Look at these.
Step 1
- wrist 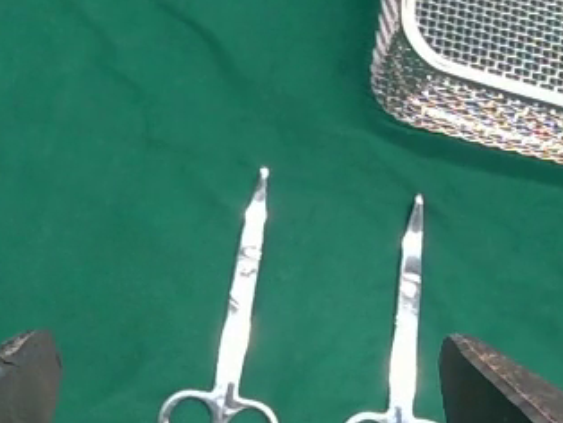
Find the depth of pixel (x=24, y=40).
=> roughly 346 mm
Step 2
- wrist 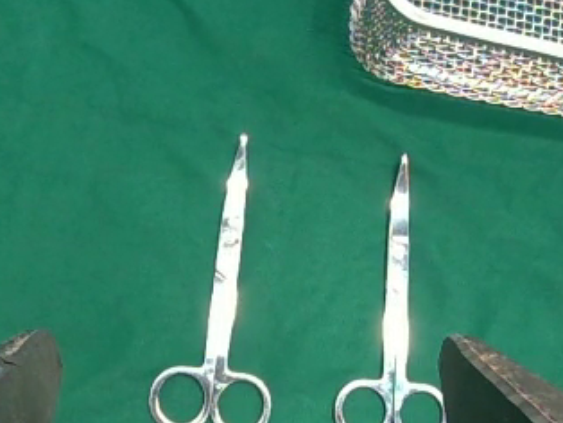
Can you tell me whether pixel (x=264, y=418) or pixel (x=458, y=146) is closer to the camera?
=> pixel (x=264, y=418)
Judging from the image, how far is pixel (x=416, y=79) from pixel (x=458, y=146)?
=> roughly 41 mm
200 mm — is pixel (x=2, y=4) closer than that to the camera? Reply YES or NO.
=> NO
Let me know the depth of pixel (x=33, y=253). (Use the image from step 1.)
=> roughly 317 mm
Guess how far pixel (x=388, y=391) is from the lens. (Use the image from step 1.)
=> roughly 325 mm
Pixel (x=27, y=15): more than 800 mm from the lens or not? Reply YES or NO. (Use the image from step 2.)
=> NO
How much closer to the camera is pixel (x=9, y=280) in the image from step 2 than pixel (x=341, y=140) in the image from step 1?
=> 53 mm
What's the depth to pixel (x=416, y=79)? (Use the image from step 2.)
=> roughly 338 mm
